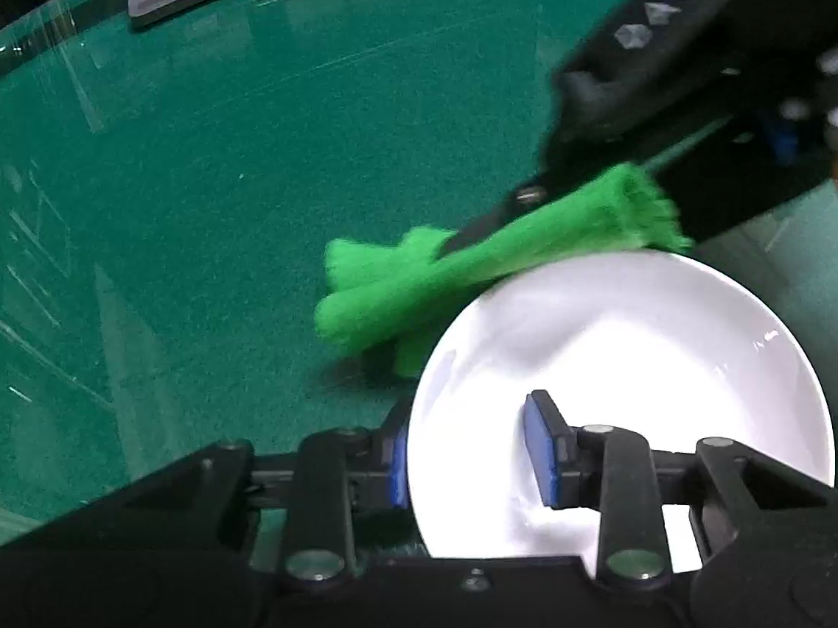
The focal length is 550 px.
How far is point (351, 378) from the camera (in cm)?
18.1
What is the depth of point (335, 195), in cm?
22.3
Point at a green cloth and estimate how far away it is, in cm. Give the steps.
Position in the image: (404, 293)
Edge pixels: (315, 322), (679, 227)
Apparent span = √((679 - 315)² + (322 - 227)²) = 376 px
Actual span ≈ 10.4 cm
Distance = focal length · actual span / apparent span = 550 · 10.4 / 376 = 15.2 cm
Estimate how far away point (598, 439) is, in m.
0.10
